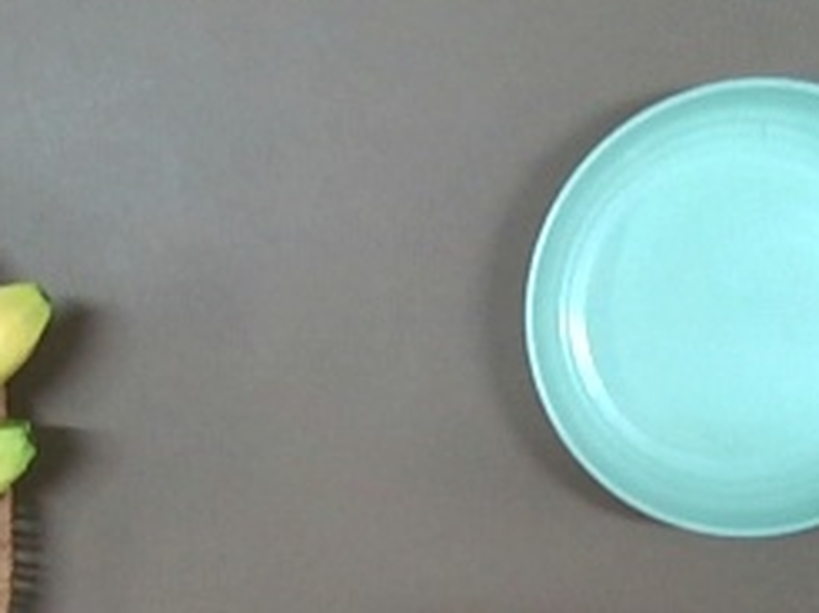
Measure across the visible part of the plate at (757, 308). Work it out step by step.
True size ~ 20.1 cm
Opposite edges: (757, 78), (757, 538)
Size in the image = 538 - 78 = 460 px
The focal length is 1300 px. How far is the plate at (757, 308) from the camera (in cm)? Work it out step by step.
Depth = focal length * true size / size in the image = 1300 * 20.1 / 460 = 56.8 cm
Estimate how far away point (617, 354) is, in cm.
58.7
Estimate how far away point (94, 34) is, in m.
0.58
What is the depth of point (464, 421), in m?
0.60
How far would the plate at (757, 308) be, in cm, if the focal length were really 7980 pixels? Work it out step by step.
Depth = focal length * true size / size in the image = 7980 * 20.1 / 460 = 348.7 cm
